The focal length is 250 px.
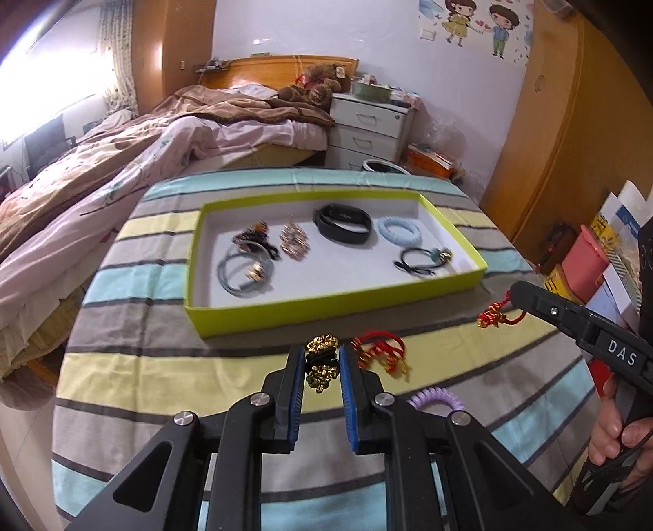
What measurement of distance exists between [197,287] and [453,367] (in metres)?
0.22

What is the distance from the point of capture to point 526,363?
0.18m

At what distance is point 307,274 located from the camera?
0.23 m

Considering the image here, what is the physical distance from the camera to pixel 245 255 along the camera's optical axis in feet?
0.77

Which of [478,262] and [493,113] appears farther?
[493,113]

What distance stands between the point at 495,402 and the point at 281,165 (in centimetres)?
111.3

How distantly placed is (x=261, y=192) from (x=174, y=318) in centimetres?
21.7

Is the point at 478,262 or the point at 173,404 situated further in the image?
the point at 478,262

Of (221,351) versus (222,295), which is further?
(222,295)

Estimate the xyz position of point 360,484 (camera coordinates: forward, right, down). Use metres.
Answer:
(0.118, 0.022, 0.122)

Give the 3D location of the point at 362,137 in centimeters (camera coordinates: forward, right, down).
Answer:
(112.5, 19.8, -76.4)

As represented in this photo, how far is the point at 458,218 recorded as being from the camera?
347 mm

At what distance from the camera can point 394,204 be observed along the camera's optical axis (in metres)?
0.31

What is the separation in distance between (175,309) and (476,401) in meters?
0.26

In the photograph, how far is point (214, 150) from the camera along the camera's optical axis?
702mm

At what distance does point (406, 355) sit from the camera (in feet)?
0.61

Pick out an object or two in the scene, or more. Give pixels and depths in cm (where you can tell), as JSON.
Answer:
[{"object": "black band", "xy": [323, 361]}, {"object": "lilac coiled hair tie", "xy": [435, 398]}, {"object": "lime-green shallow cardboard box", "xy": [285, 310], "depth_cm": 17.3}, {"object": "striped blanket", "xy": [163, 327], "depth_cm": 17.0}]

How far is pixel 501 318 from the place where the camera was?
14.5cm
